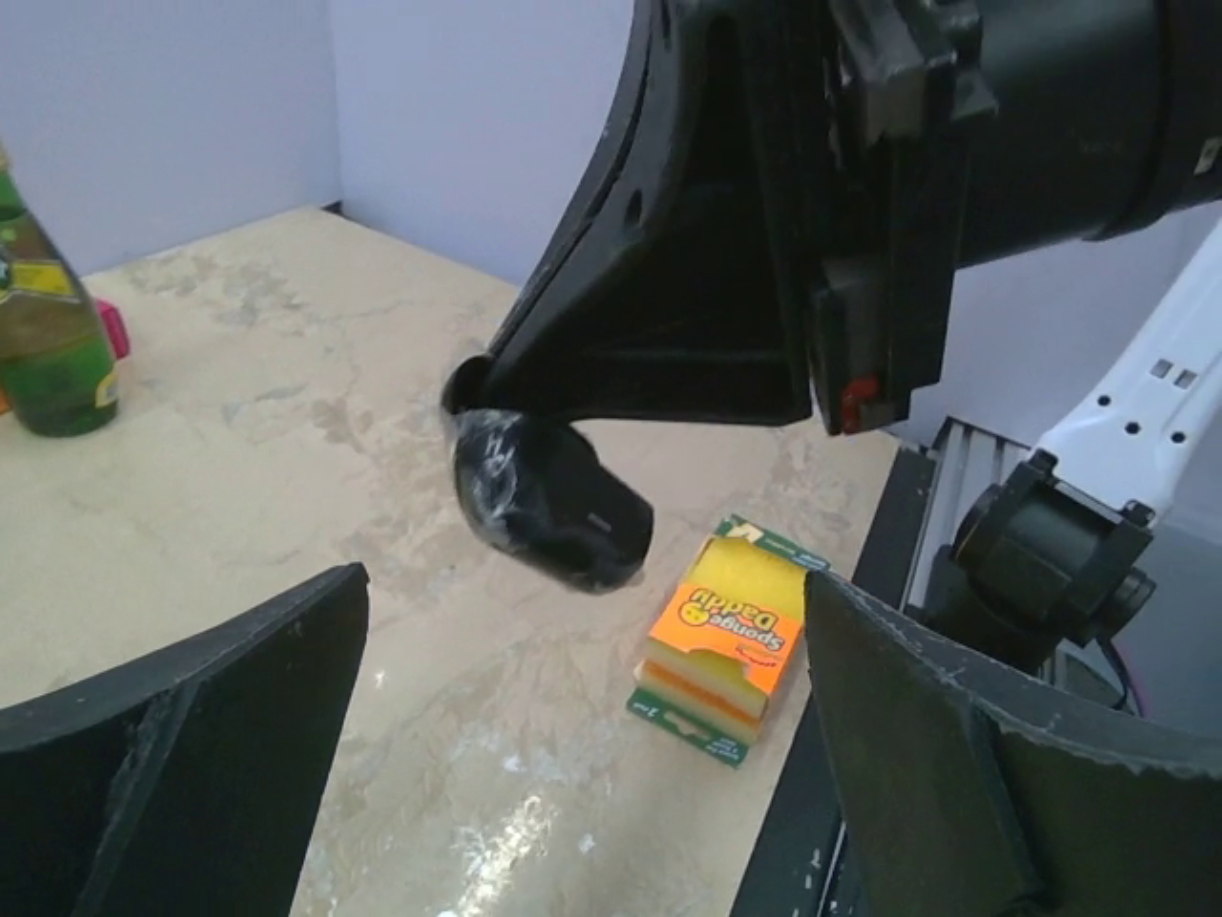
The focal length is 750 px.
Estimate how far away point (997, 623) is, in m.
0.409
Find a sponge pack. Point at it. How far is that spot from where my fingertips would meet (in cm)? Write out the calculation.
Where the fingertips would meet: at (581, 587), depth ≈ 14.8 cm
Sponge pack: at (728, 631), depth ≈ 40.1 cm
Ahead = object depth − fingertip depth = 40.1 − 14.8 = 25.3 cm
Right of the fingertips ≈ 6.5 cm
Down from the fingertips ≈ 6.5 cm
Straight-line distance = √(ahead² + right² + down²) = √(25.3² + 6.5² + 6.5²) = 26.9 cm
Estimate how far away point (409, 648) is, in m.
0.416
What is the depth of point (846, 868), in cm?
36.0
